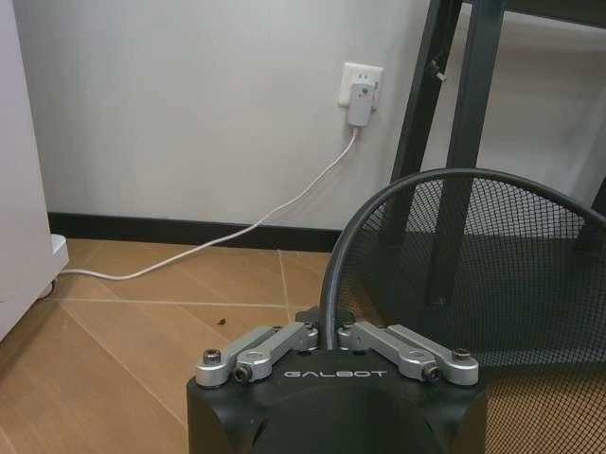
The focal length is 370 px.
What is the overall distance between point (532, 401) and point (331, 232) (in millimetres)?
503

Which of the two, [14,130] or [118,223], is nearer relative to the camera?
[14,130]

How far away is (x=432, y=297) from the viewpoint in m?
0.598

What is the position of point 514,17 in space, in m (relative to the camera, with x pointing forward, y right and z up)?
(0.746, 0.431, 0.437)

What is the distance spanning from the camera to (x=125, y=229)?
83.5cm

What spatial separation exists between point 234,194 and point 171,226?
6.34 inches

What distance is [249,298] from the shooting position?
707mm

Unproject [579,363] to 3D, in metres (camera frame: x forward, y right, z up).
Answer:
(0.534, 0.404, -0.192)

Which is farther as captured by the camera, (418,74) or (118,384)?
(418,74)

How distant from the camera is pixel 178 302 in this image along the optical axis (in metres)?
0.671

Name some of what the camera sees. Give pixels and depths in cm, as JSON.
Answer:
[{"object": "wall socket", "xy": [350, 76], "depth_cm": 75.2}]

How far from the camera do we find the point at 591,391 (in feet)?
1.911

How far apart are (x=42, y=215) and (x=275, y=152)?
44.1 cm

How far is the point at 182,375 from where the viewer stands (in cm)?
52.3

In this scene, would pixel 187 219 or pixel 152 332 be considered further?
pixel 187 219

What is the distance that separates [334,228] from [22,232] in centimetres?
60.3

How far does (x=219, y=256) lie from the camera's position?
83.4cm

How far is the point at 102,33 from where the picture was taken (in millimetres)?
675
